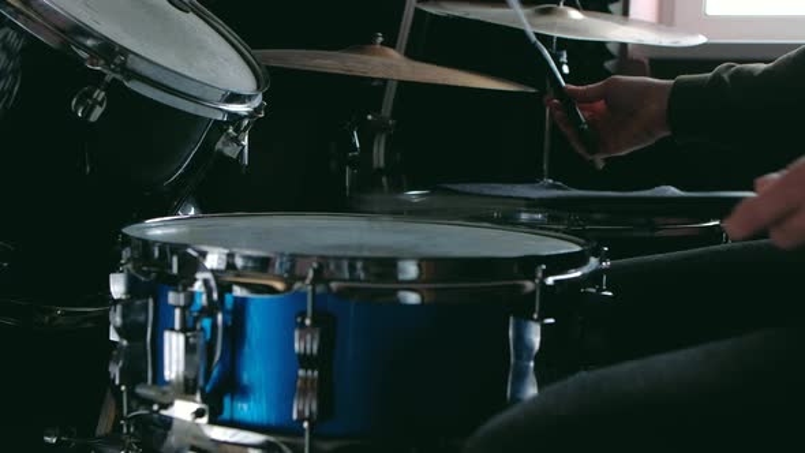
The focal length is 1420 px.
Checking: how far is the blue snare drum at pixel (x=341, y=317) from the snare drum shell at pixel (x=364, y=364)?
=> Around 4.0 cm
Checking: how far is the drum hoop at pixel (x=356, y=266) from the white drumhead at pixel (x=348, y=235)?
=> Around 19.9 cm
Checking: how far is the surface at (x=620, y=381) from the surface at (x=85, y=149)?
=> Around 64.5 cm
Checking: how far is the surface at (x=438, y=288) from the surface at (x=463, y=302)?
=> Around 2.4 cm
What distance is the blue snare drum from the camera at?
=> Around 106.9 cm
